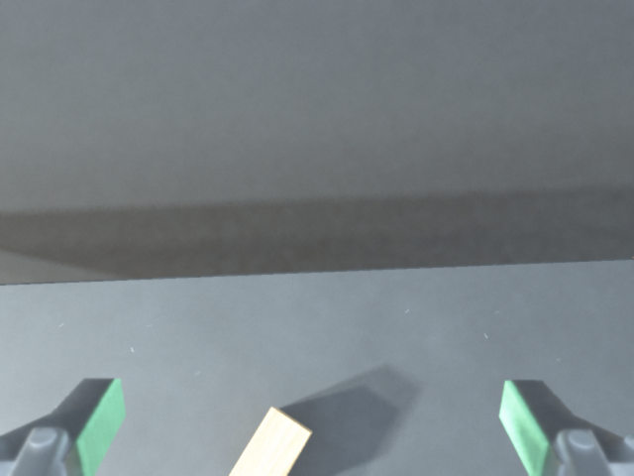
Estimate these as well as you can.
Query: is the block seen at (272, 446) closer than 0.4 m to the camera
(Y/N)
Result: Y
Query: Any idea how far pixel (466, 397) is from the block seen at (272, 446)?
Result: about 0.131 m
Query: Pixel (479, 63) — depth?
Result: about 0.359 m
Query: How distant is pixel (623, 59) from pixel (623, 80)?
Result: about 0.028 m
